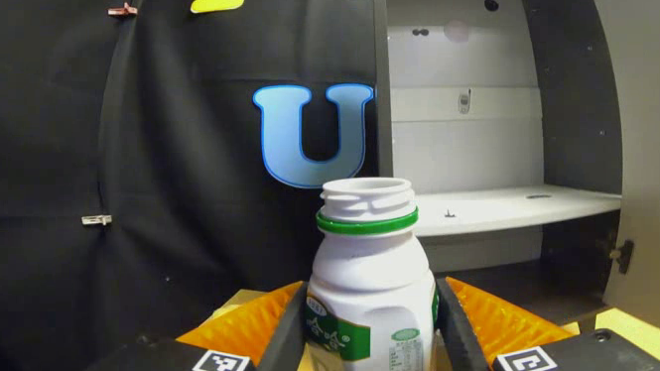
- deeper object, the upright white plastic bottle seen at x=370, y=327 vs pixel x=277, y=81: pixel x=277, y=81
